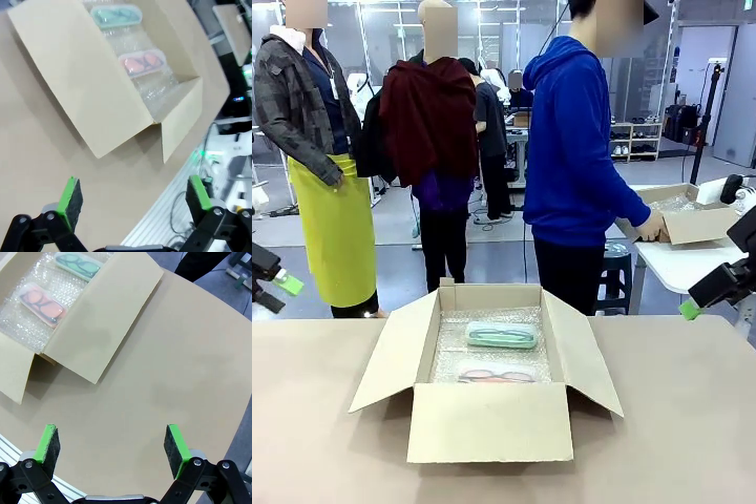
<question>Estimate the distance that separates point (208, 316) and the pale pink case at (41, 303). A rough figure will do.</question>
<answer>44 cm</answer>
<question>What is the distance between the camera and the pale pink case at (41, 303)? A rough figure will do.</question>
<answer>43 cm</answer>
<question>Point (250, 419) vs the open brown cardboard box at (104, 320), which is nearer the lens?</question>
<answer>the open brown cardboard box at (104, 320)</answer>
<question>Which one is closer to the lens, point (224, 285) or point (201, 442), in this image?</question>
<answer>point (201, 442)</answer>
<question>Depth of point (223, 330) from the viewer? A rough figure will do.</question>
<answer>44 cm</answer>
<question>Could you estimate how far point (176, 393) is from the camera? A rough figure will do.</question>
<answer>41 cm</answer>
